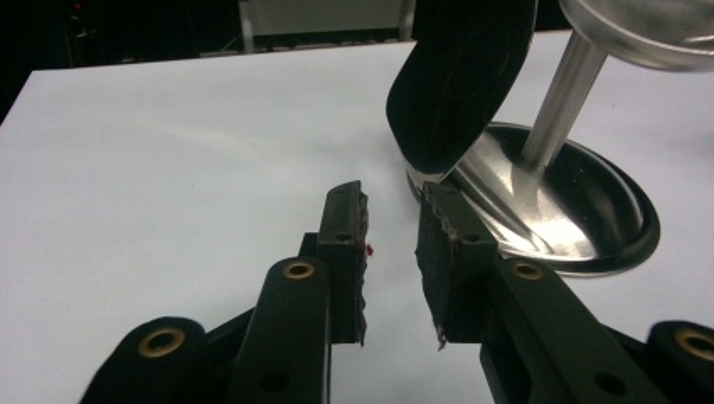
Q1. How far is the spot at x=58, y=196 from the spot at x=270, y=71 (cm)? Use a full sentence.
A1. The Euclidean distance from the spot at x=58, y=196 to the spot at x=270, y=71 measures 20.2 centimetres.

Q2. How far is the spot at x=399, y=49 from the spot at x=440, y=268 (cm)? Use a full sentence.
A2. The Euclidean distance from the spot at x=399, y=49 to the spot at x=440, y=268 measures 37.0 centimetres.

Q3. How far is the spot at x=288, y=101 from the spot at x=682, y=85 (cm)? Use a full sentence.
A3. The Euclidean distance from the spot at x=288, y=101 to the spot at x=682, y=85 measures 40.7 centimetres.

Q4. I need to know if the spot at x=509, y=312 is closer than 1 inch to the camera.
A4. No.

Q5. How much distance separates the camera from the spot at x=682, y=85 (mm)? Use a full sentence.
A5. Seen from the camera, the spot at x=682, y=85 lies at a depth of 380 millimetres.

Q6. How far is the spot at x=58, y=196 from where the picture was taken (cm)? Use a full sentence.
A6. Relative to the camera, the spot at x=58, y=196 sits at a depth of 19.5 centimetres.

